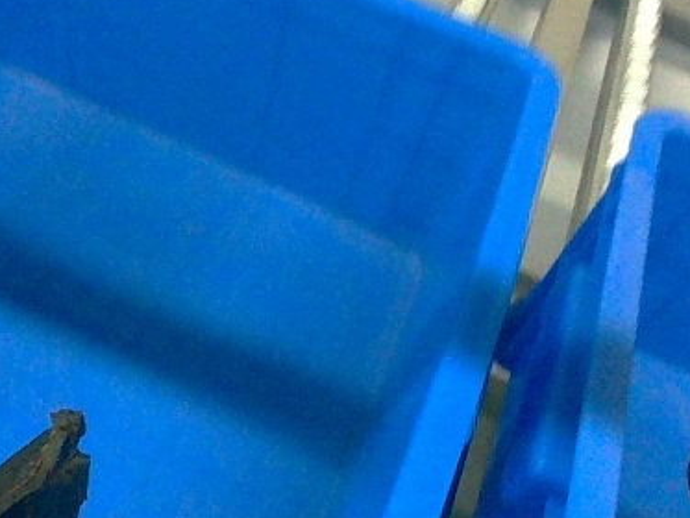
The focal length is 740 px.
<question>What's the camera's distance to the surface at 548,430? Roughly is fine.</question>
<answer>26 centimeters</answer>
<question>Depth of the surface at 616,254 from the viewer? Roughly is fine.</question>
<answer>30 centimeters</answer>
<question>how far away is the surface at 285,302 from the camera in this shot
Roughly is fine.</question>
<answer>44 centimeters</answer>
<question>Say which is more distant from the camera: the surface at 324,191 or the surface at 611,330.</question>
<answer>the surface at 324,191</answer>
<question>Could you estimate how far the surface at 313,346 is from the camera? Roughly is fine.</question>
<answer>43 centimeters</answer>
